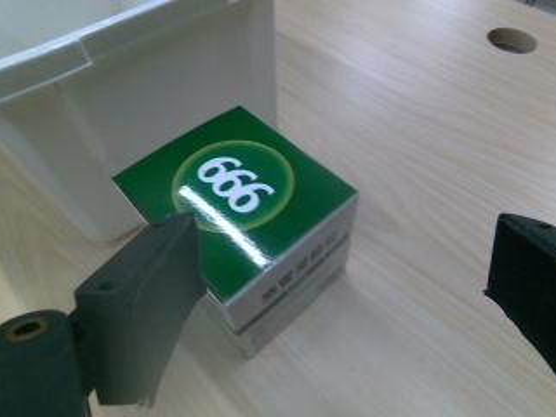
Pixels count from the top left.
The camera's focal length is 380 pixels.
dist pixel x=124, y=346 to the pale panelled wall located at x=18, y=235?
There isn't a pale panelled wall in this view.
